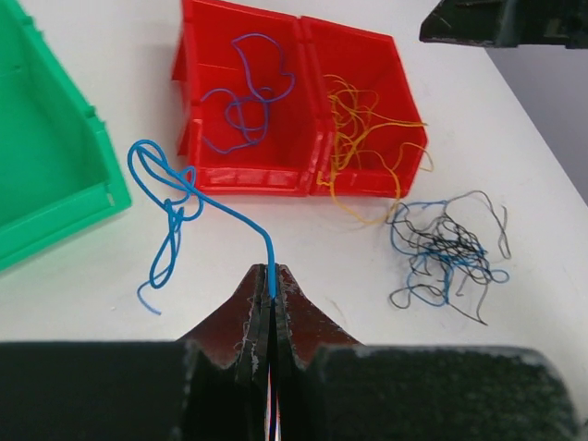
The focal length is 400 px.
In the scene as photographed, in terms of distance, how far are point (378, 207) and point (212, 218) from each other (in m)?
0.193

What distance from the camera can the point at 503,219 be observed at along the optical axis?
0.537 metres

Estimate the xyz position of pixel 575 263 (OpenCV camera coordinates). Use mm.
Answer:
(388, 60, 560)

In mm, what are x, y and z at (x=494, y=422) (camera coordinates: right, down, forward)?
(14, 14, 29)

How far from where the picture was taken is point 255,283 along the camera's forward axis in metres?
0.116

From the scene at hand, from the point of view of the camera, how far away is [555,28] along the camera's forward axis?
0.775ft

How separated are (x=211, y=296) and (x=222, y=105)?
0.671 feet

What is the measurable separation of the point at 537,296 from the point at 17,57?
2.016 feet

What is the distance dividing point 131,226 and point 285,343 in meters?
0.303

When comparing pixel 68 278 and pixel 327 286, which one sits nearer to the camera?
pixel 68 278

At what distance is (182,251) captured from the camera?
352 millimetres

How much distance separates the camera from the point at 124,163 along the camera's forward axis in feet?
1.187

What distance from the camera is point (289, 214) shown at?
1.345 ft

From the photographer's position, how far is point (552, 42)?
244mm

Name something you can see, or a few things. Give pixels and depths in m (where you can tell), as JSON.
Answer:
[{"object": "red plastic two-part box", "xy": [250, 179], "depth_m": 0.365}, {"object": "green bin", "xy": [51, 226], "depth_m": 0.281}, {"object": "thin blue wire", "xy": [176, 198]}, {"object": "white table", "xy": [19, 309], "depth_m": 0.284}]

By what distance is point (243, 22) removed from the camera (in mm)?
390

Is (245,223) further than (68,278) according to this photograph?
Yes

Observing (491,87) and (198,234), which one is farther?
(491,87)
